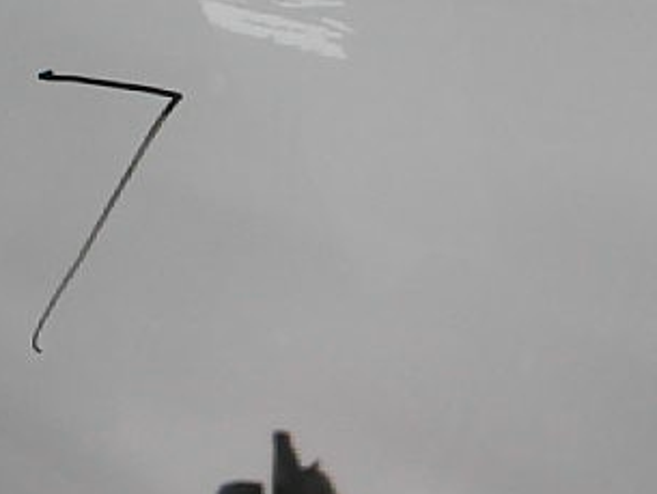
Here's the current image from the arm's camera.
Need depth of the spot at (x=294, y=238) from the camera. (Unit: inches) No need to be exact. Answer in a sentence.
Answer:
The z-distance from the camera to the spot at (x=294, y=238) is 18 in.
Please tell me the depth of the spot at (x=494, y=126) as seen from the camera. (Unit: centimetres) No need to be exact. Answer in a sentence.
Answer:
The spot at (x=494, y=126) is at a depth of 41 cm.
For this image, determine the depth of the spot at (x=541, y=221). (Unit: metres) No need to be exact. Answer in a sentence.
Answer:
Along the camera's viewing axis, the spot at (x=541, y=221) is 0.40 m out.
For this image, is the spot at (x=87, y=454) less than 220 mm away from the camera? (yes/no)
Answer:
no
